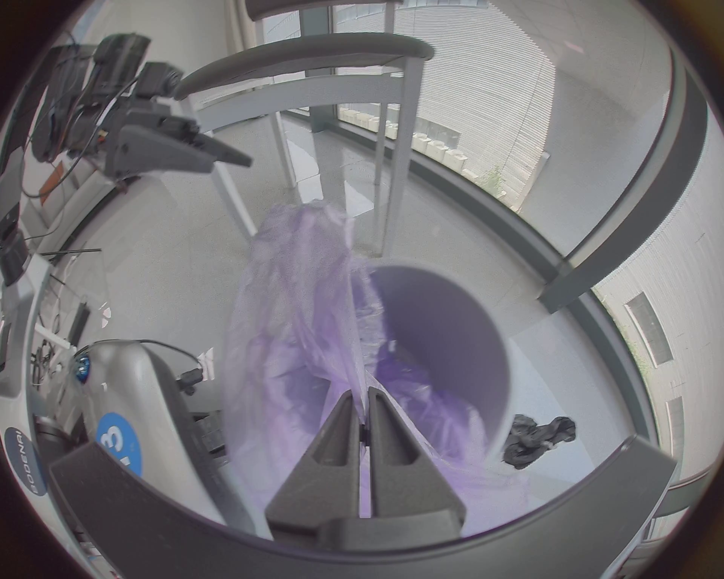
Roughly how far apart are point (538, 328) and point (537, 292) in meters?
0.118

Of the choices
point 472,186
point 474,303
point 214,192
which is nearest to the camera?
point 474,303

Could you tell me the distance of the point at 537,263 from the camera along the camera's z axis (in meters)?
0.468

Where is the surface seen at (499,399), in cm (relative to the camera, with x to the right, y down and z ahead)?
(12.7, 10.1, 14.3)

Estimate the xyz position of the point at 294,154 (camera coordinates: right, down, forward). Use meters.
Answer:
(-0.351, -0.711, 0.868)

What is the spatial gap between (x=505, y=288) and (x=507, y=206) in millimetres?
312

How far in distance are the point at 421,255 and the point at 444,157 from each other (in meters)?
0.470

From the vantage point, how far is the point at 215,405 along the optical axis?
32.3cm

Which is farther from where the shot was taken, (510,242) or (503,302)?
(510,242)

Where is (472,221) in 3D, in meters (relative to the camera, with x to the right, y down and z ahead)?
(0.371, -0.229, 0.583)

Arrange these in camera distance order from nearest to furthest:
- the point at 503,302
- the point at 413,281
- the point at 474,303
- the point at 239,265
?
the point at 474,303 < the point at 413,281 < the point at 503,302 < the point at 239,265

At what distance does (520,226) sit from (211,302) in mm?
934

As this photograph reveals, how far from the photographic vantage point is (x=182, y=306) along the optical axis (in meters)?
0.436

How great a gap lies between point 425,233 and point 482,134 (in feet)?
1.321

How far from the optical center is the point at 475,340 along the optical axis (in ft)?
0.635

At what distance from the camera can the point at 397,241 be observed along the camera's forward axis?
21.26 inches

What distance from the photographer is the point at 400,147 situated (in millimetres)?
261

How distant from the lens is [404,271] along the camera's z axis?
0.209m

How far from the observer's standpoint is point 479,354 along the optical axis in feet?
0.617

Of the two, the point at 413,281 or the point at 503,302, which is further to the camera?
the point at 503,302

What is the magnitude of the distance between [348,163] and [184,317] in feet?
2.802

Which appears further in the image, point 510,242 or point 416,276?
point 510,242

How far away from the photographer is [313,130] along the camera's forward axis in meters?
1.012
